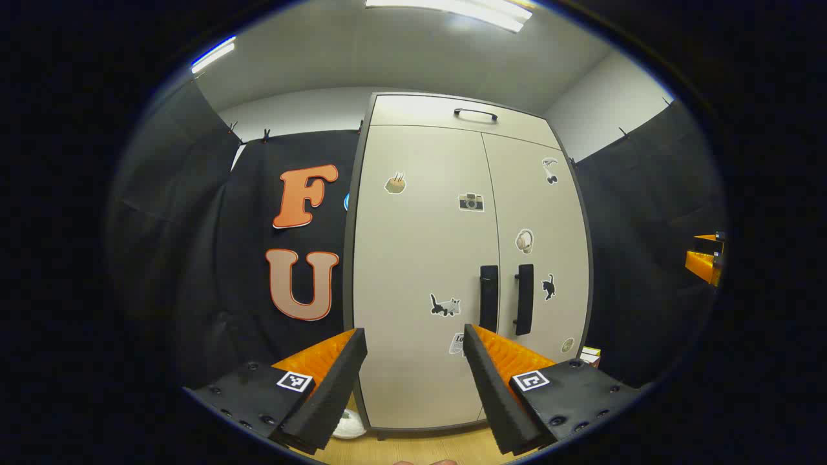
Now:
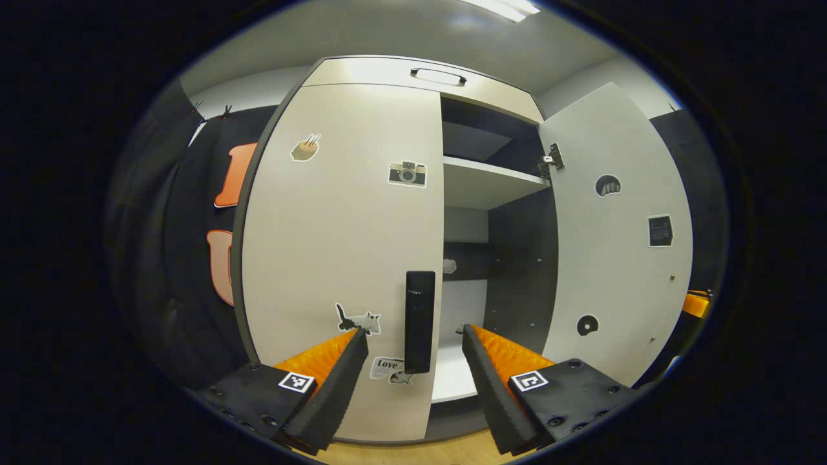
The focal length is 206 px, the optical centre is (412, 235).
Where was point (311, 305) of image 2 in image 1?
[411, 296]
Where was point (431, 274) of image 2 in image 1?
[496, 269]
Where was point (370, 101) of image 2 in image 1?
[433, 143]
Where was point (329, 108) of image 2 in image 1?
[403, 149]
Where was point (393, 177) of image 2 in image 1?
[462, 205]
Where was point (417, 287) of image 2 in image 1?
[488, 276]
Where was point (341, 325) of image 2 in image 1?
[433, 310]
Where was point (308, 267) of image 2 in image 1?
[410, 269]
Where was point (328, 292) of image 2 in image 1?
[425, 286]
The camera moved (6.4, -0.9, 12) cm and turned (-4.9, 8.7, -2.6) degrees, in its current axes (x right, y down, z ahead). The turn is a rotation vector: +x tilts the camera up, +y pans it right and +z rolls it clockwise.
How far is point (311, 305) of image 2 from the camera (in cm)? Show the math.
Match in image 1: (411, 296)
Lens distortion: too large to triangulate
Estimated depth ≈ 21.1 cm
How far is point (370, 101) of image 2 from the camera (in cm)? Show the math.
Match in image 1: (433, 143)
Lens distortion: too large to triangulate
Estimated depth ≈ 26.3 cm
